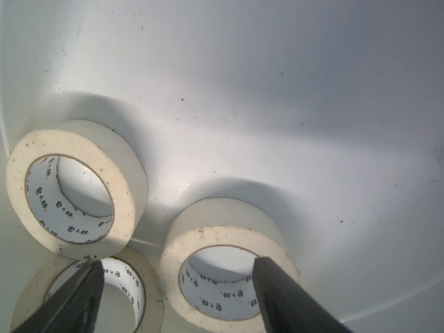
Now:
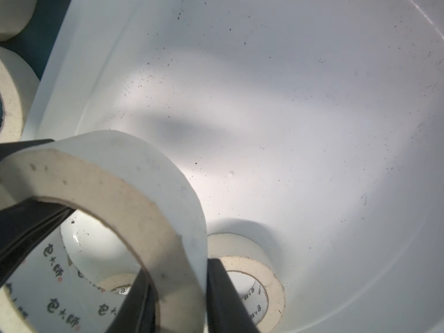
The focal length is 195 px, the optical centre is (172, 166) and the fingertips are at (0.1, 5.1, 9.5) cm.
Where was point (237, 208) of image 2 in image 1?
[240, 165]
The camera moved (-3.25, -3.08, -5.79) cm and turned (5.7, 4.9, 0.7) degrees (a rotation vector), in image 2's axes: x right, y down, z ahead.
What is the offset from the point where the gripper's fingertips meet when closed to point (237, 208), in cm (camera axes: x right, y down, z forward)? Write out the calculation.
Match in image 1: (240, 165)
Lens distortion: small, but non-square pixels can throw off triangulation
Depth ≈ 22.7 cm
Right of the camera ≈ 7.5 cm
Down from the camera ≈ 4.6 cm
From the fingertips = (right, down, depth) − fingertips = (7.5, 4.6, 22.7) − (0.1, 5.1, 9.5) = (7.4, -0.5, 13.2) cm
Between the fingers? no
